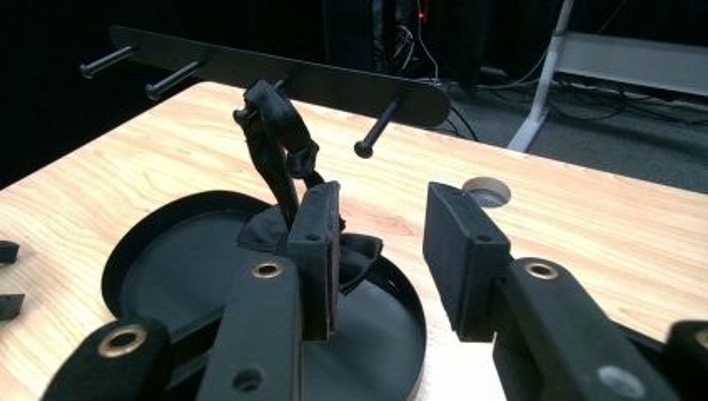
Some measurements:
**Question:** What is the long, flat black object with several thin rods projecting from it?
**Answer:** It is a rack with pegs for hanging items.

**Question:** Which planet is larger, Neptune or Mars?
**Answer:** Neptune is larger than Mars.

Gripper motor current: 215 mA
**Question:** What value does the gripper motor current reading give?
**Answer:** The gripper motor current reading is 215 mA.

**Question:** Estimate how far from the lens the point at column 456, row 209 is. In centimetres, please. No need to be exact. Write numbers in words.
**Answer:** nine centimetres

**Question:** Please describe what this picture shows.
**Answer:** A robotic gripper is positioned over a wooden table, near a black strap that hangs from a black rack with pegs above a round, shallow black tray.

